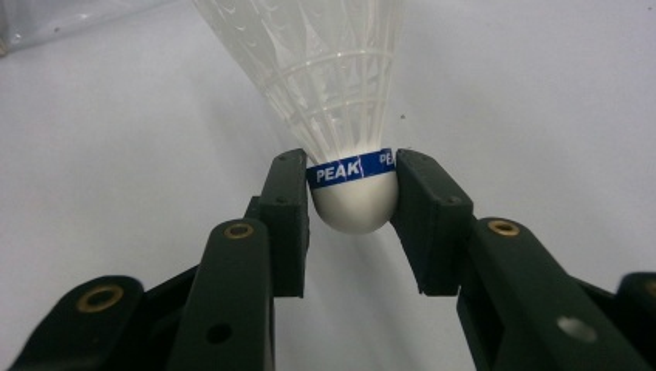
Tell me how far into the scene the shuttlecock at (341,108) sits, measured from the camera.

9.9 cm

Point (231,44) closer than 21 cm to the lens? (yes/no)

yes

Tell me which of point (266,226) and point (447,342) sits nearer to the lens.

point (266,226)

